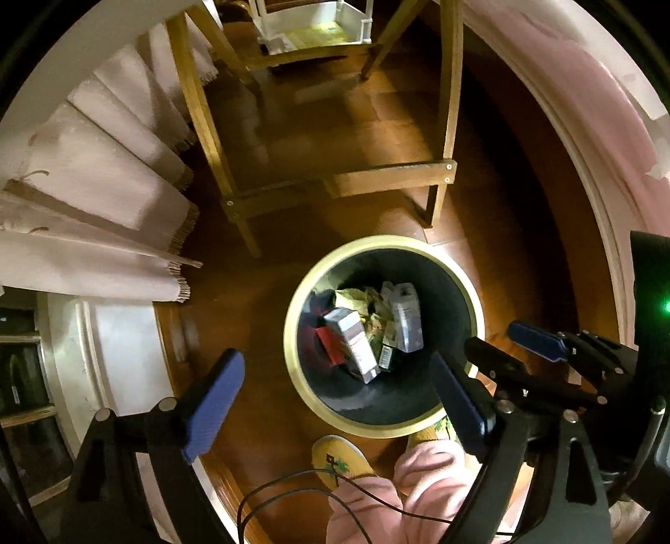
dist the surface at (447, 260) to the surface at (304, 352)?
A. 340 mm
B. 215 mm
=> B
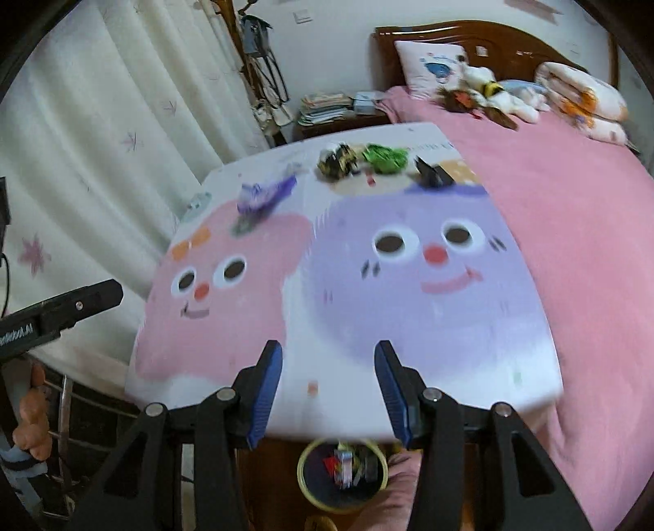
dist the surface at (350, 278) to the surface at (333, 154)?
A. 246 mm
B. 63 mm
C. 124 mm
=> A
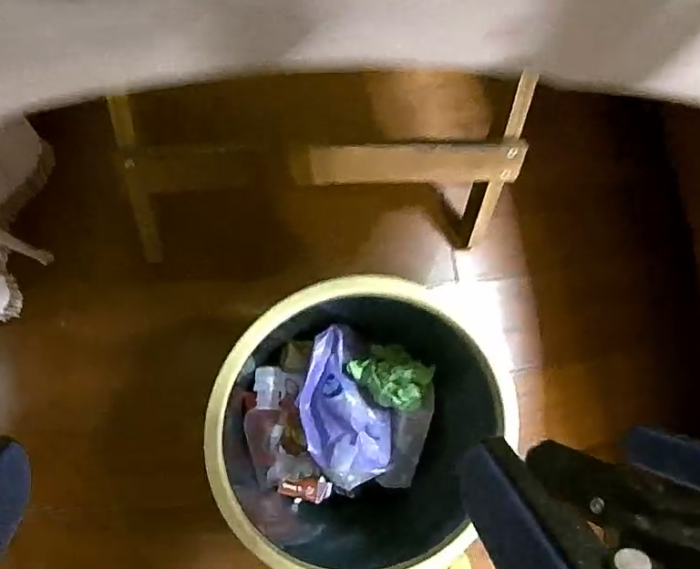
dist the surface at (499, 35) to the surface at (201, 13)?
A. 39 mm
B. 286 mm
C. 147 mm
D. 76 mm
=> D
